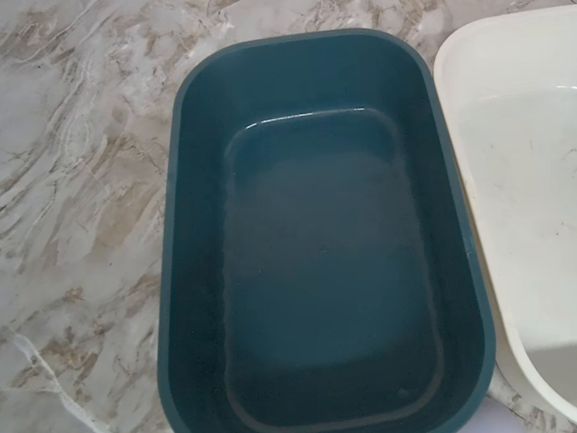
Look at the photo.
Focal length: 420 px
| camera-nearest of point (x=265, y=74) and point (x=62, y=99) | point (x=265, y=74) |
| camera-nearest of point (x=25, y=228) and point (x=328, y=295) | point (x=328, y=295) |
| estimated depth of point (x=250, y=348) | 11 inches |
